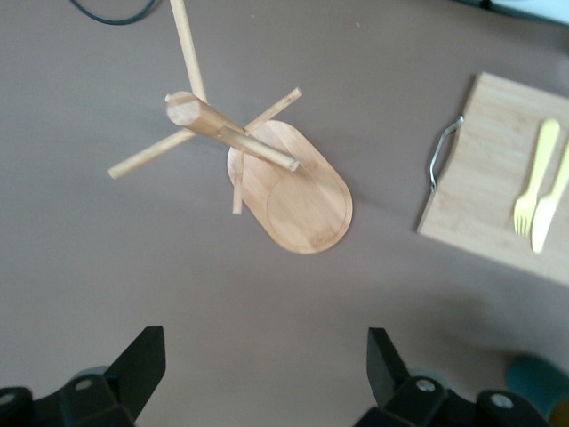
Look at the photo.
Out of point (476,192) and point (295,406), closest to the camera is point (476,192).
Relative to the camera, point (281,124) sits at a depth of 511 mm.
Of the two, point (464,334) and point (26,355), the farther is point (26,355).
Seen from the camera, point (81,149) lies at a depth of 556 mm.
